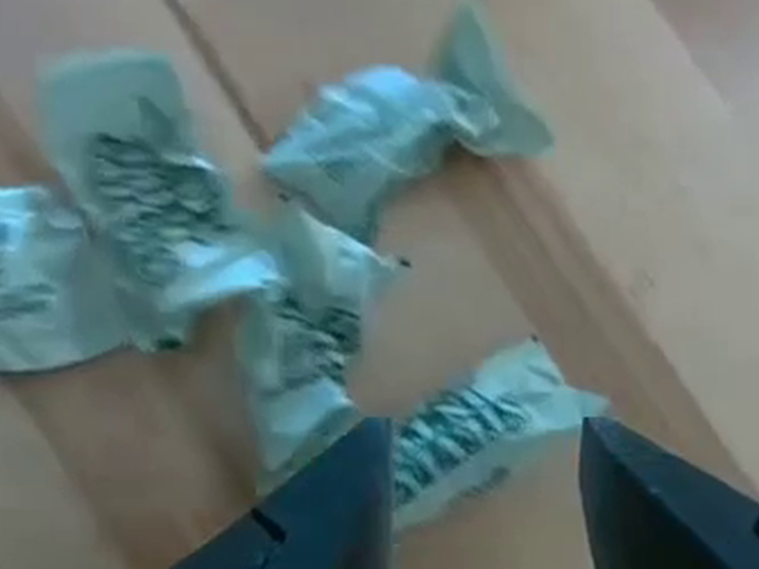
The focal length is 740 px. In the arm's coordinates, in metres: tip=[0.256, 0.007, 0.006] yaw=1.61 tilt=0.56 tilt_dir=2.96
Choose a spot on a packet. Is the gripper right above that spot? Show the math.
Packet: pixel (490, 422)
Spot straight below the gripper: (490, 459)
Offset right in the picture ≈ 0.000 m
Offset up in the picture ≈ 0.006 m
Picture right, in the arm's axes = (cos(yaw), sin(yaw)) = (cos(1.61), sin(1.61)) = (-0.039, 0.999)
Picture up, in the arm's axes = (-sin(yaw), cos(yaw)) = (-0.999, -0.039)
Move = offset right · picture right + offset up · picture up = 0.000 · (-0.039, 0.999) + 0.006 · (-0.999, -0.039) = (-0.006, 0.000) m
Target = tip + move = (0.256, 0.007) + (-0.006, 0.000) = (0.250, 0.007) m
Distance to move = √((-0.006)² + 0.000²) = 0.006 m
Lined up (within 0.02 m)? 0.006 < 0.02, so yes
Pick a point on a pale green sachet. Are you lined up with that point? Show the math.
Pale green sachet: pixel (370, 139)
Spot straight below the gripper: (490, 459)
Offset right in the picture ≈ -0.020 m
Offset up in the picture ≈ 0.054 m
Picture right, in the arm's axes = (cos(yaw), sin(yaw)) = (cos(1.61), sin(1.61)) = (-0.039, 0.999)
Picture up, in the arm's axes = (-sin(yaw), cos(yaw)) = (-0.999, -0.039)
Move = offset right · picture right + offset up · picture up = -0.020 · (-0.039, 0.999) + 0.054 · (-0.999, -0.039) = (-0.053, -0.022) m
Target = tip + move = (0.256, 0.007) + (-0.053, -0.022) = (0.203, -0.015) m
Distance to move = √((-0.053)² + (-0.022)²) = 0.057 m
Lined up (within 0.02 m)? 0.057 ≥ 0.02, so no
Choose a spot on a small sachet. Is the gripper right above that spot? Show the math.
Small sachet: pixel (304, 320)
Spot straight below the gripper: (490, 459)
Offset right in the picture ≈ -0.030 m
Offset up in the picture ≈ 0.022 m
Picture right, in the arm's axes = (cos(yaw), sin(yaw)) = (cos(1.61), sin(1.61)) = (-0.039, 0.999)
Picture up, in the arm's axes = (-sin(yaw), cos(yaw)) = (-0.999, -0.039)
Move = offset right · picture right + offset up · picture up = -0.030 · (-0.039, 0.999) + 0.022 · (-0.999, -0.039) = (-0.021, -0.031) m
Target = tip + move = (0.256, 0.007) + (-0.021, -0.031) = (0.235, -0.024) m
Distance to move = √((-0.021)² + (-0.031)²) = 0.037 m
Lined up (within 0.02 m)? 0.037 ≥ 0.02, so no
